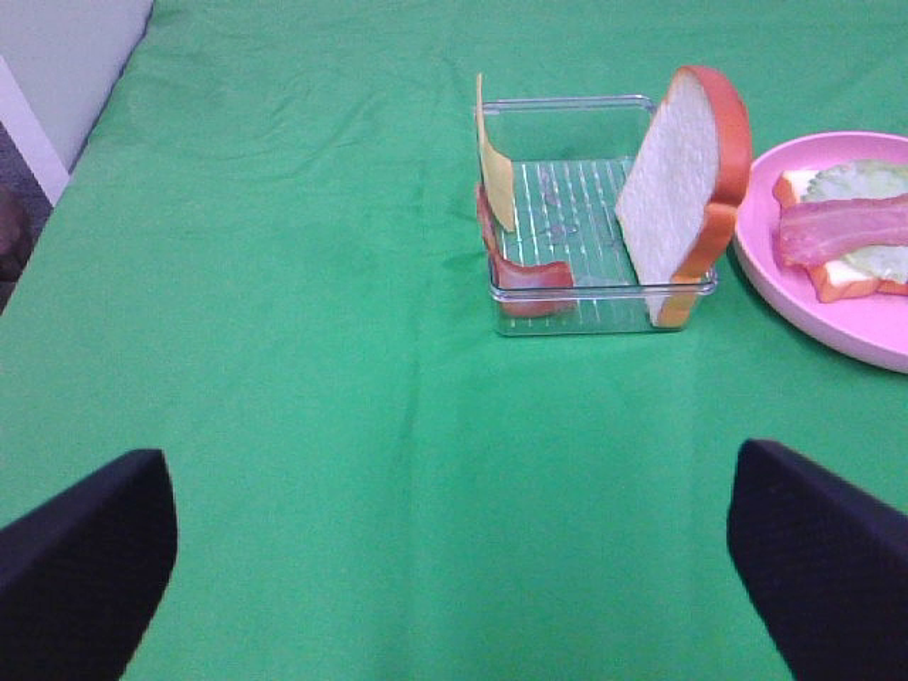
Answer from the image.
<question>In a left-to-right scan of the image, is the round pink plate at (866, 327) met before or after the midpoint?</question>
<answer>after</answer>
<question>Which side should I shove the bacon at (820, 230) from, right or left, so it slides out of the frame across the closer side edge?</question>
<answer>left</answer>
<question>Would shifting the gripper to the left, as the camera sees it, shrink its sideways misalignment with the bacon at (820, 230)?</question>
<answer>no</answer>
